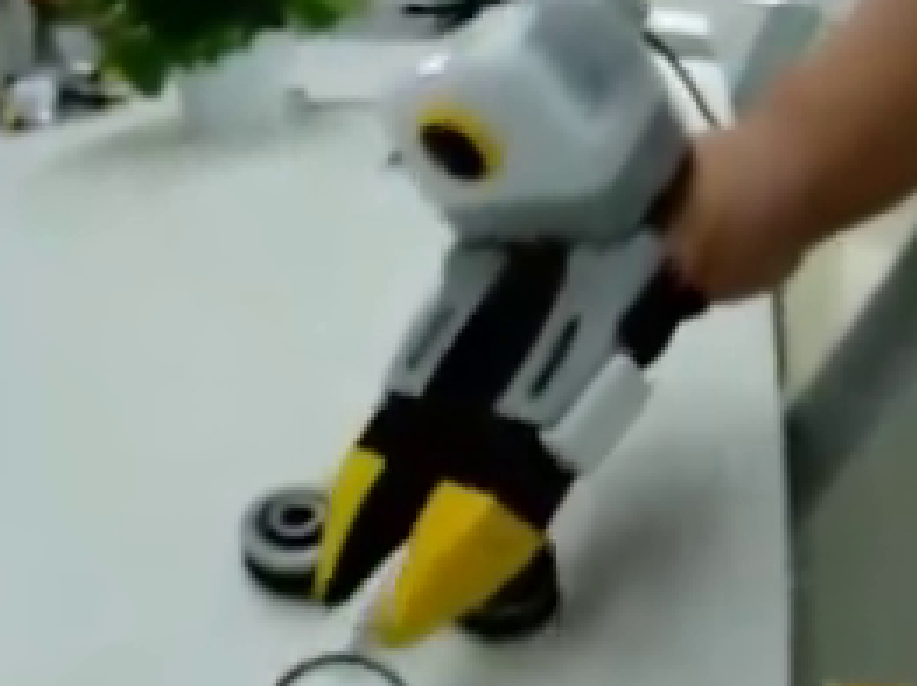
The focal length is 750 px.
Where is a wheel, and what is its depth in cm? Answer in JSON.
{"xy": [285, 530], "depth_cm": 24.8}
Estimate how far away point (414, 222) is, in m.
0.57
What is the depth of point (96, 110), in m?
1.14
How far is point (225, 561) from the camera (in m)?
0.26
